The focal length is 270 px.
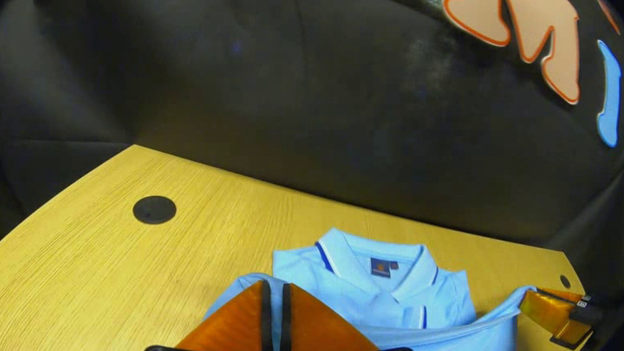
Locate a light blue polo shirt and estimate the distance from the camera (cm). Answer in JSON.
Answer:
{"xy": [395, 298], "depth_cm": 22.6}

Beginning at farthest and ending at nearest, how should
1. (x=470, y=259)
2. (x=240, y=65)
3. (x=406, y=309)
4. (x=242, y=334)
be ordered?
1. (x=470, y=259)
2. (x=240, y=65)
3. (x=406, y=309)
4. (x=242, y=334)

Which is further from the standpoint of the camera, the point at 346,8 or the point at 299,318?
the point at 346,8

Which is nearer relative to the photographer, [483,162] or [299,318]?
[299,318]

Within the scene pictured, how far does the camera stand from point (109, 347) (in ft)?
0.325

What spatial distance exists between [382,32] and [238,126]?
21.3 centimetres

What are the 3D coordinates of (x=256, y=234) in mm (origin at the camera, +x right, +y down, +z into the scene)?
(-56, 68, 253)

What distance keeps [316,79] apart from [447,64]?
157mm

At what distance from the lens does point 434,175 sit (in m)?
0.323

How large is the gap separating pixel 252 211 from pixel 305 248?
0.077 meters

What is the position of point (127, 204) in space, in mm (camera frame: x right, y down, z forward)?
(-198, 35, 230)

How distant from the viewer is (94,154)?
0.319 metres

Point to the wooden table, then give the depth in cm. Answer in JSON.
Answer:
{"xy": [102, 290], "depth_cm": 13.7}

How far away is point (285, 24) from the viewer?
0.241m

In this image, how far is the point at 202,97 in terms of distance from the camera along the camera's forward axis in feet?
0.952

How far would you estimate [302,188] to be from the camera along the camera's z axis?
0.346m

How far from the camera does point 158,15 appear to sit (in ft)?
0.745

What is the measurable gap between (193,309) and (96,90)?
36.8cm

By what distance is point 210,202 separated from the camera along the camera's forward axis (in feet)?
0.907
